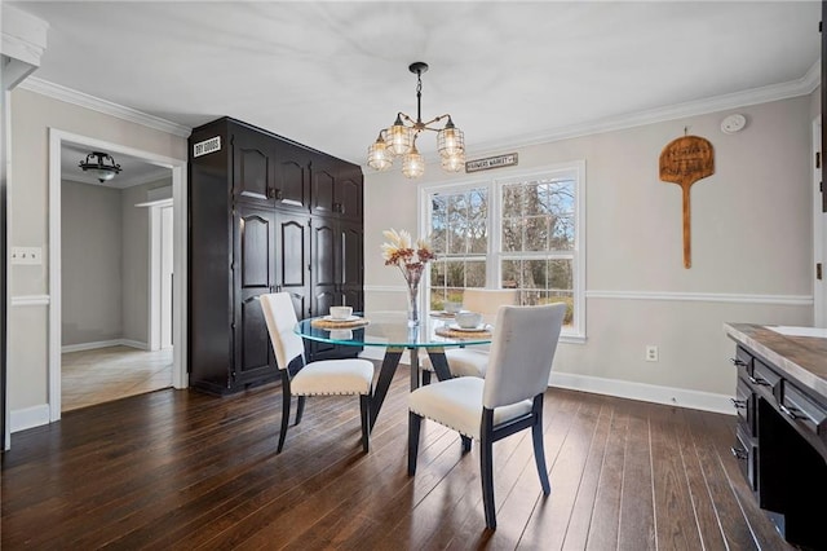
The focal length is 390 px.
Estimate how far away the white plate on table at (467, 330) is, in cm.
228.5
